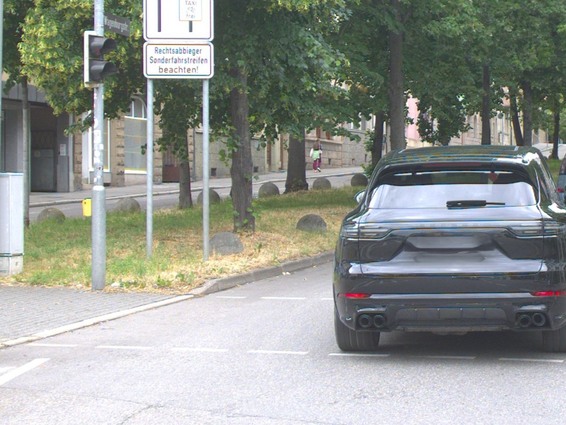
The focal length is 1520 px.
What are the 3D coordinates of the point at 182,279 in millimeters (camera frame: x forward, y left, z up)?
(18072, 1186, -782)

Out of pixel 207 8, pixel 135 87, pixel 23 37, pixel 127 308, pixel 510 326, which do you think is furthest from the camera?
pixel 23 37

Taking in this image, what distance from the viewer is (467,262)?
11093 mm

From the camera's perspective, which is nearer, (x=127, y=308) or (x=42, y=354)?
(x=42, y=354)

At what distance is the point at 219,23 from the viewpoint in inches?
764

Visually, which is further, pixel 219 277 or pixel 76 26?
pixel 76 26

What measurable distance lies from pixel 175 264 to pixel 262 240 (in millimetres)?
3093

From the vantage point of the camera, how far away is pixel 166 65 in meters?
19.4

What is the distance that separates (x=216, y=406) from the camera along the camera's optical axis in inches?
389

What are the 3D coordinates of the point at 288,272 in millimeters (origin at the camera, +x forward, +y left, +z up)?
(19604, -80, -773)

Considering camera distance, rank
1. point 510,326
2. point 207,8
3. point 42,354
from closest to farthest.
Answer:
point 510,326
point 42,354
point 207,8

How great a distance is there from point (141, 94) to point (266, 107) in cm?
275

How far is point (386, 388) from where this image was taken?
10.6 m

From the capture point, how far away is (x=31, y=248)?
19.1 meters

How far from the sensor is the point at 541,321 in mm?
11281

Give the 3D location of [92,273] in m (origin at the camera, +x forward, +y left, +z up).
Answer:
(18.72, 2.33, -0.74)

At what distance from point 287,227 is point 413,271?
43.4 ft

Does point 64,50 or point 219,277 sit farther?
point 64,50

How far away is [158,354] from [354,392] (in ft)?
8.90

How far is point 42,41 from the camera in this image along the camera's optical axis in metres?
20.9

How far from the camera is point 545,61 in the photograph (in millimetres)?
36018

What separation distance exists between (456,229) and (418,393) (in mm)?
1310

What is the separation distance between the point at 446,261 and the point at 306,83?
506 inches
